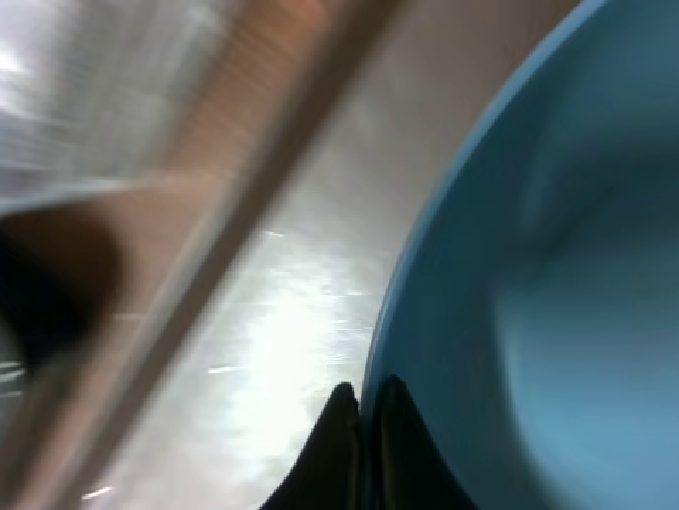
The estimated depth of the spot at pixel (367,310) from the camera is 0.17 m.
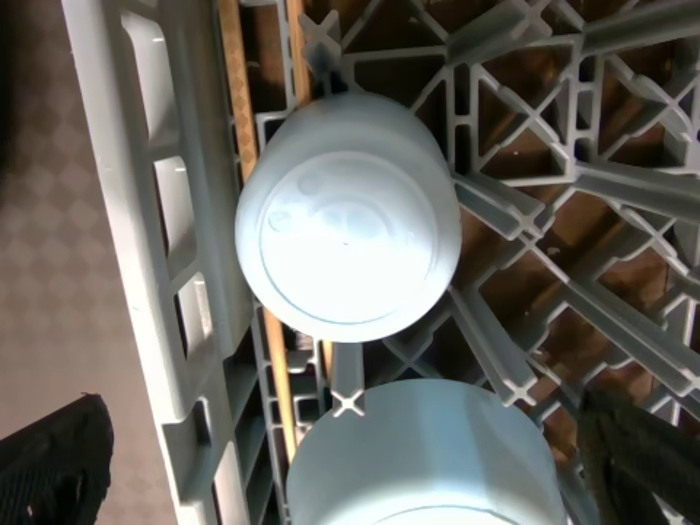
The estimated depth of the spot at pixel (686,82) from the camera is 0.20 m.
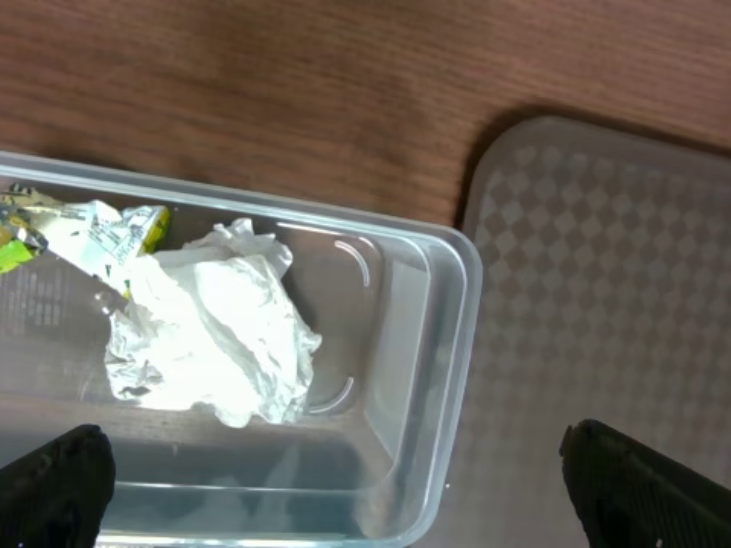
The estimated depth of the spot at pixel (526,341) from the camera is 0.31 m.
